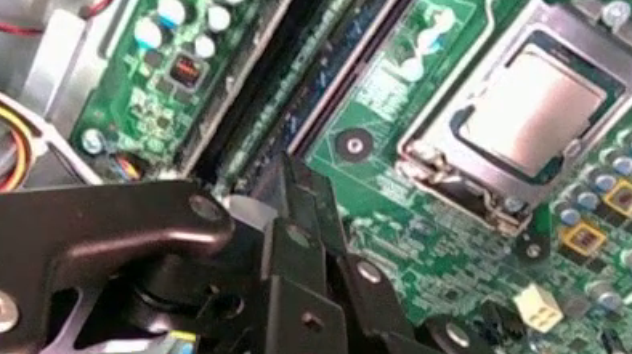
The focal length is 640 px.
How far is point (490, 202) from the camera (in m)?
0.208
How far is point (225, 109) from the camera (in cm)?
18.2
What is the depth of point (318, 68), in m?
0.188
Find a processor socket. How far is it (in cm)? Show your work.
Pixel: (512, 120)
Edge pixels: (444, 197), (597, 26)
Apparent span = sqrt((597 - 444)^2 + (197 - 26)^2) = 229 px
Physical span ≈ 6.6 cm
Depth = focal length * physical span / apparent span = 640 * 6.6 / 229 = 18.4 cm
